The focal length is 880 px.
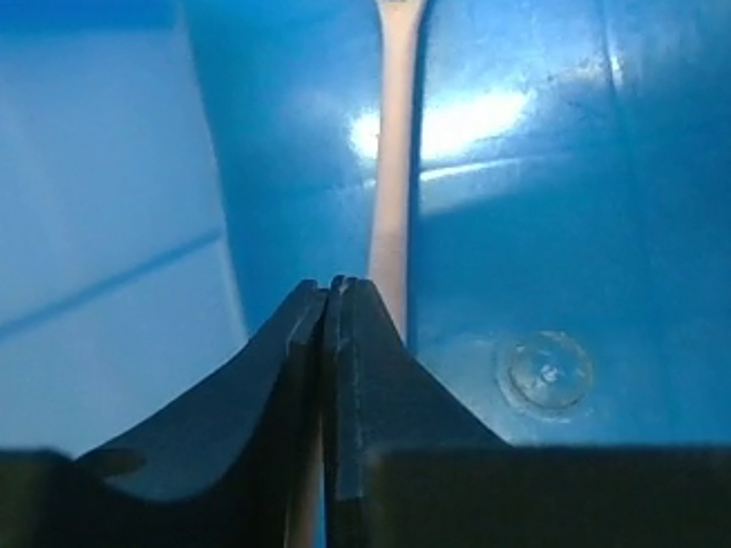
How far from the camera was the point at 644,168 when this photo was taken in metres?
0.156

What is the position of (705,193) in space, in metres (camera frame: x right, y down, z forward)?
(0.060, -0.014, 0.154)

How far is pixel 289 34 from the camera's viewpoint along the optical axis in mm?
170

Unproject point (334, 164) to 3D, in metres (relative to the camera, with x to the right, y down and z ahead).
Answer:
(-0.006, -0.022, 0.175)

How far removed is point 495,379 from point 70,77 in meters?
0.097

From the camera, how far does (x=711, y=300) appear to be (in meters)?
0.159

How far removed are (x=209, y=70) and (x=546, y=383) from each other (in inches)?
3.63

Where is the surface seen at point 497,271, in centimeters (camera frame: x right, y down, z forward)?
(2.5, -0.1, 17.0)

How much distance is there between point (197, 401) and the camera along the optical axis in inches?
3.67

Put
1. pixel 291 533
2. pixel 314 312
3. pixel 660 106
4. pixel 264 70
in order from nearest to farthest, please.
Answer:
pixel 291 533
pixel 314 312
pixel 660 106
pixel 264 70

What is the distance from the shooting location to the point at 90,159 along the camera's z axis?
0.485ft

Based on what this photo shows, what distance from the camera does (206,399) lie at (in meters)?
0.094

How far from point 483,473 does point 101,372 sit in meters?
0.123

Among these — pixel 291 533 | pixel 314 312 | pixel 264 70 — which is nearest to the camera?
pixel 291 533

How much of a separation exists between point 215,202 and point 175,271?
0.021m

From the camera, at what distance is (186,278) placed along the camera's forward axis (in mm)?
172

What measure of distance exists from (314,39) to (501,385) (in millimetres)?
78

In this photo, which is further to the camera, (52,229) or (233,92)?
(233,92)

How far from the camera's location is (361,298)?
0.133m

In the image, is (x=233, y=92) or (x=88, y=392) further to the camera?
(x=233, y=92)

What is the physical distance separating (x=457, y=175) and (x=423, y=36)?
27mm

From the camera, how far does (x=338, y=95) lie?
0.171 m

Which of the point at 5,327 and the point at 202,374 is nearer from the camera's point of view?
the point at 5,327
